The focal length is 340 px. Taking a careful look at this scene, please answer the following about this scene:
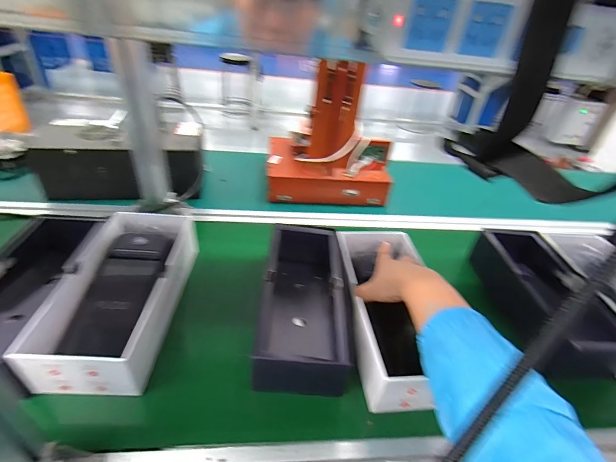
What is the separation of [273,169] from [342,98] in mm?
204

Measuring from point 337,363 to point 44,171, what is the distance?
629 mm

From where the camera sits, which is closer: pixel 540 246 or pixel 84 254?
pixel 84 254

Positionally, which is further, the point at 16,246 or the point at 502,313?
the point at 502,313

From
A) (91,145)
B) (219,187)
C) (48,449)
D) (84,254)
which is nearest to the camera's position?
(48,449)

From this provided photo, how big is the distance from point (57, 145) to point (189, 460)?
57.6cm

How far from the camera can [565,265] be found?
546mm

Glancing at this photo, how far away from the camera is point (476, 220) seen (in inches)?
32.14

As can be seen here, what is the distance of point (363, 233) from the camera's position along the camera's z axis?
54.8 cm

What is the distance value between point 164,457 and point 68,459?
85 mm

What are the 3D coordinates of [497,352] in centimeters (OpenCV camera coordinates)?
(15.4, 9.9, 27.4)

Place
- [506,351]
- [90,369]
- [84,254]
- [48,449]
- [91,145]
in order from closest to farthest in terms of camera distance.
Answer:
1. [506,351]
2. [48,449]
3. [90,369]
4. [84,254]
5. [91,145]

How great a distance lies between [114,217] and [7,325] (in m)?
0.193

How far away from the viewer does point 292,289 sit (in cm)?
51.7

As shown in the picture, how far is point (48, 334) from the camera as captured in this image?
0.394 meters

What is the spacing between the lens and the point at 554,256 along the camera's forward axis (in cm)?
56.7

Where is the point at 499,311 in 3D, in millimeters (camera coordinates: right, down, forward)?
(325, 137, 571)

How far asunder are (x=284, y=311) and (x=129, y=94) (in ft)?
1.335

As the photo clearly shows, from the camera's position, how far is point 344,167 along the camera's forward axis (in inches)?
28.45

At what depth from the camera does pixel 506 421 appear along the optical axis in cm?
22.9

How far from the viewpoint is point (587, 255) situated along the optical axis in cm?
60.3

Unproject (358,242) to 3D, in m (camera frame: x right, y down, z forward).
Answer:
(0.082, 0.019, 0.544)
